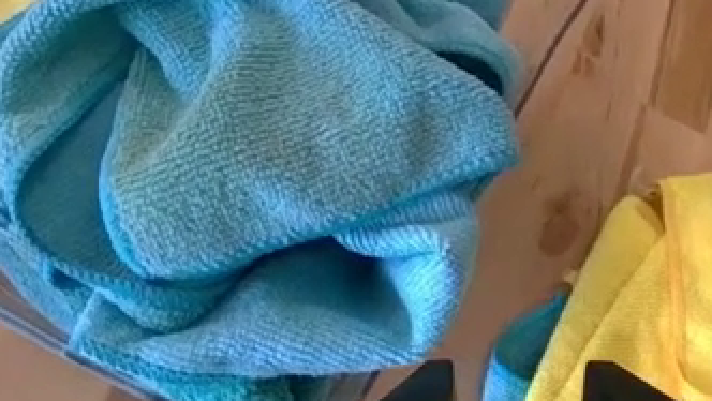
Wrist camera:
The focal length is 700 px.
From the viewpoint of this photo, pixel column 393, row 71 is 19.8 cm away.
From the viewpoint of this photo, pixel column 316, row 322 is 19.3 cm away.
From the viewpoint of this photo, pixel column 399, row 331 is 19.3 cm away.
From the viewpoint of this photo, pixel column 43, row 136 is 20.6 cm away.
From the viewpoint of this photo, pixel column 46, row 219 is 20.1 cm away.
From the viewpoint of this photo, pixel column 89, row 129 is 21.2 cm away.
